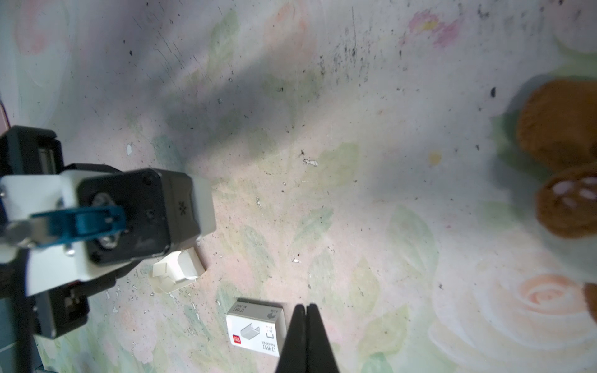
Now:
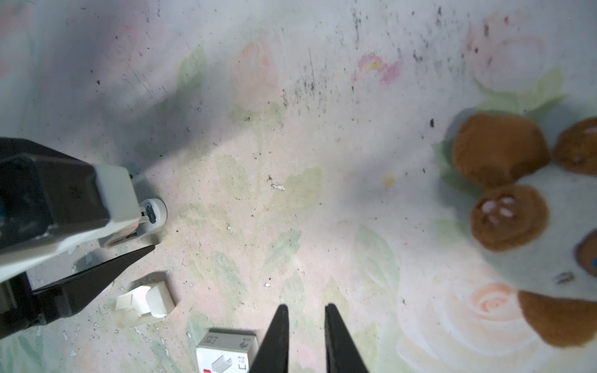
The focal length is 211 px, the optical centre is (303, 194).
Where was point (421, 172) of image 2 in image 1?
[474, 149]
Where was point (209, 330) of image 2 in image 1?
[237, 300]
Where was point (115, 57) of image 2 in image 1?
[147, 26]
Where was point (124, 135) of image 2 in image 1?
[157, 108]
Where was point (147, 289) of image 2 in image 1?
[178, 254]
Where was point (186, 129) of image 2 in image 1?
[217, 101]
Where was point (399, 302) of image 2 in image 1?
[435, 286]
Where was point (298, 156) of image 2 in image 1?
[333, 130]
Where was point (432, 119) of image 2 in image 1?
[494, 88]
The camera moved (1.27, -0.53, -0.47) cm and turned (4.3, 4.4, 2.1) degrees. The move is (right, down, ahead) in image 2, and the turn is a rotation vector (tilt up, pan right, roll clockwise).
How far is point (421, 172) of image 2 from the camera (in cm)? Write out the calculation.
In image 1: (474, 149)
Lens distortion: small
Corrected for the turn = (474, 149) rotated by (-4.3, -4.4, -2.1) degrees = (445, 162)
Shift in x = 445 - 421 = 24 px
Pixels from centre = 445 - 303 = 142 px
Depth = (focal length * move right - pixels from centre * move ahead) / shift = (211 * 1.27 - 142 * (-0.47)) / 24 = (267.97 - (-66.74)) / 24 = 334.71 / 24 = 13.9 cm
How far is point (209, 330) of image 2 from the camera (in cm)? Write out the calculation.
In image 1: (237, 300)
Lens distortion: small, but non-square pixels can throw off triangulation
Depth by eye ≈ 20.4 cm
